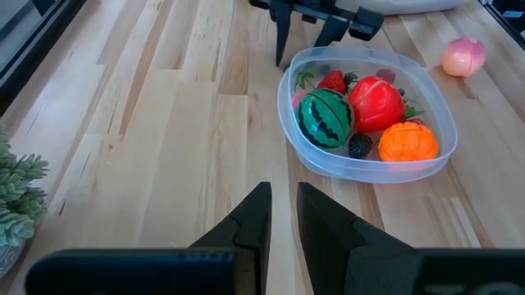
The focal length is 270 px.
Starting from the centre of the picture, which direction leads toward the dark berry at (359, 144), left or right? Answer: Right
If this photo were mirrored side-to-side, on which side of centre would the dark berry be: left or right? Answer: Left
